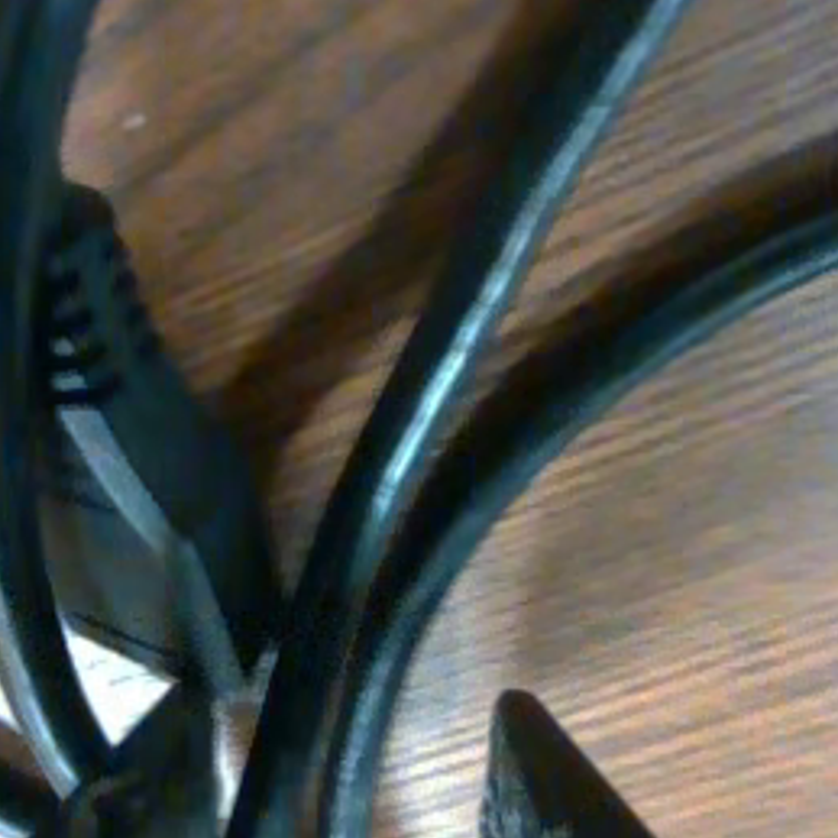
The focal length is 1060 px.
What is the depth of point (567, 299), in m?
0.087
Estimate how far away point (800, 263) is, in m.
0.082
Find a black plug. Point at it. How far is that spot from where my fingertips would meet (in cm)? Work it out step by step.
Where the fingertips would meet: at (365, 740), depth ≈ 9.5 cm
Black plug: at (153, 512), depth ≈ 7.8 cm
Forward = object depth - fingertip depth = 7.8 - 9.5 = -1.7 cm
Right of the fingertips ≈ -1.6 cm
Down from the fingertips ≈ -2.3 cm
Distance = √(forward² + right² + down²) = √((-1.7)² + (-1.6)² + (-2.3)²) = 3.3 cm
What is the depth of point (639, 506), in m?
0.095
